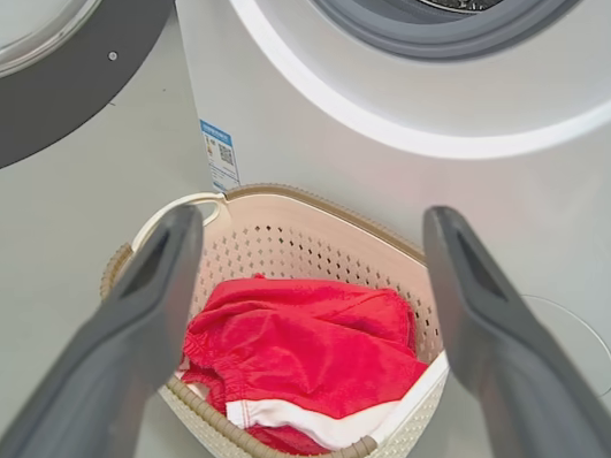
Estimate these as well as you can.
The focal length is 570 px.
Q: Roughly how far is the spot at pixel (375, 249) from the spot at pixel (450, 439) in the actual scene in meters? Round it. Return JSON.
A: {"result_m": 0.18}
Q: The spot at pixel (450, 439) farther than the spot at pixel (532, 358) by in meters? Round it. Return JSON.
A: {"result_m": 0.43}
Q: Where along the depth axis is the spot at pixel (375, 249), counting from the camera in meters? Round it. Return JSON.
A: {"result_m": 0.51}
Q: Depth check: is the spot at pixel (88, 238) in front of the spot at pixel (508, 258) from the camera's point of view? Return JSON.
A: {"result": false}
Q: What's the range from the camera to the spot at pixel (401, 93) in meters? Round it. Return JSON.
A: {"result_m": 0.46}
